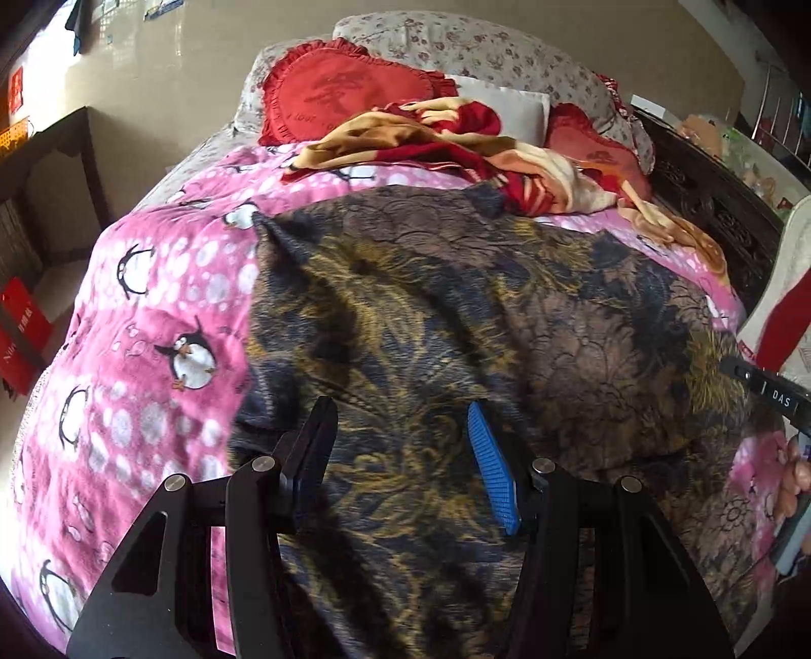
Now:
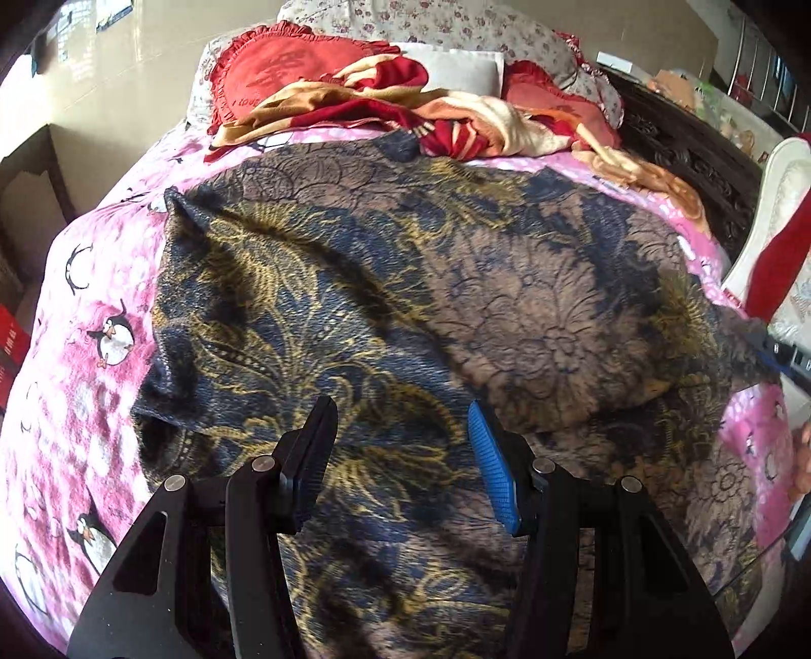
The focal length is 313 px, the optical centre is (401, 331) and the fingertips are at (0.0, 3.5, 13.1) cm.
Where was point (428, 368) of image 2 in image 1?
[520, 414]
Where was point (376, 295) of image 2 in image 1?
[474, 341]
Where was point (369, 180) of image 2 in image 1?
[465, 234]
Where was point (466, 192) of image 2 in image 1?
[546, 256]
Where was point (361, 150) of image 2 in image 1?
[456, 202]
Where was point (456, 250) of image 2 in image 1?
[532, 310]
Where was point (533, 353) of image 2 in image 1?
[593, 404]
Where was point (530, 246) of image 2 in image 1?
[589, 311]
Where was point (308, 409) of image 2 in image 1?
[415, 445]
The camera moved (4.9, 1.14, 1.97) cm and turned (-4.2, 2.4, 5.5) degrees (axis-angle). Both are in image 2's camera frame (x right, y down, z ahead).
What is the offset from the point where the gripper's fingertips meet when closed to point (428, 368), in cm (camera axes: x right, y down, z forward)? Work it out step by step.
Match in image 1: (520, 414)
Lens distortion: too large to triangulate
Estimated depth ≈ 15.1 cm
Right of the camera = (x - centre x) × depth / focal length = (428 - 401) × 15.1 / 313 = 1.3 cm
Down from the camera = (y - centre y) × depth / focal length = (368 - 331) × 15.1 / 313 = 1.8 cm
From the fingertips = (right, down, depth) - fingertips = (1.3, 1.8, 15.1) - (0.0, 3.5, 13.1) = (1.3, -1.7, 2.0) cm
Is that point where the fingertips would close? no
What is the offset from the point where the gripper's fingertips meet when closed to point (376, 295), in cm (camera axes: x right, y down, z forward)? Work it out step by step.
Match in image 1: (474, 341)
Lens distortion: small
Without the rotation = (474, 341) rotated by (4.2, -2.4, -5.5) degrees = (460, 312)
Disparity in x = 460 - 376 = 84 px
Pixels from centre = 460 - 401 = 59 px
Depth = (focal length × move right - pixels from centre × move ahead) / disparity = (313 × 4.9 - 59 × 1.97) / 84 = (1533.7 - 116.23) / 84 = 1417.47 / 84 = 16.9 cm
Right of the camera = (x - centre x) × depth / focal length = (376 - 401) × 16.9 / 313 = -1.3 cm
Down from the camera = (y - centre y) × depth / focal length = (295 - 331) × 16.9 / 313 = -1.9 cm
From the fingertips = (right, down, depth) - fingertips = (-1.3, -1.9, 16.9) - (0.0, 3.5, 13.1) = (-1.3, -5.4, 3.8) cm
Is that point where the fingertips would close? no
